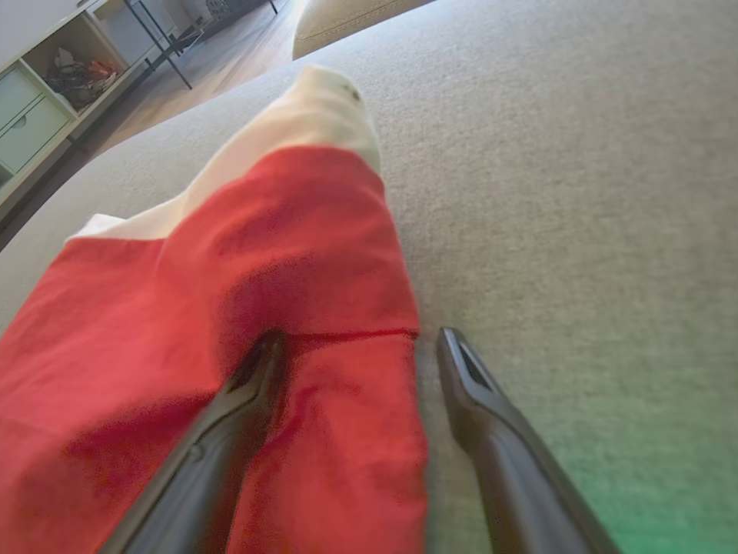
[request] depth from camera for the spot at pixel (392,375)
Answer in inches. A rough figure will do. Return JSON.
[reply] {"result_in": 4}
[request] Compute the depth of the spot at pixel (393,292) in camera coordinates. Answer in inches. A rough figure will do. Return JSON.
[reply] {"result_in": 4}
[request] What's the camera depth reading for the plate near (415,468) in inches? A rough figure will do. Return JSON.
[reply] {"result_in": null}
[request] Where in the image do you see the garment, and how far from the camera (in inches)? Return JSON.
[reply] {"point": [184, 324], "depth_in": 4}
